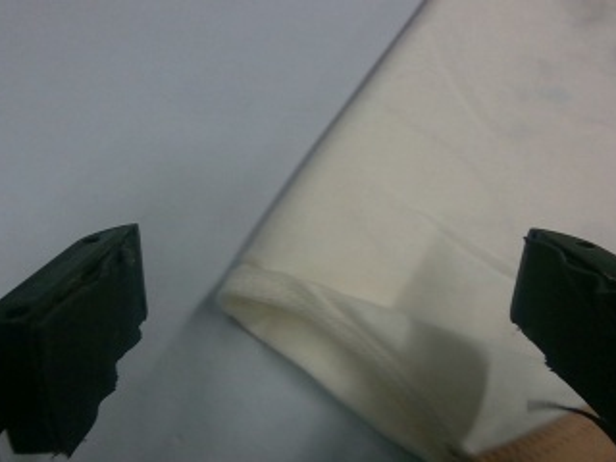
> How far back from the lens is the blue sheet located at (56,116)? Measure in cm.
13.6 cm
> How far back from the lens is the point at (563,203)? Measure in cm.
15.0 cm
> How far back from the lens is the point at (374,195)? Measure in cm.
13.9 cm
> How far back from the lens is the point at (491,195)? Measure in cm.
14.7 cm
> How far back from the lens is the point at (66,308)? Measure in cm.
6.3 cm
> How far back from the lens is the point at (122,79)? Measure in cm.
14.7 cm
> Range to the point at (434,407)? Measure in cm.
10.9 cm
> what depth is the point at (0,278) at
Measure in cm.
10.9 cm
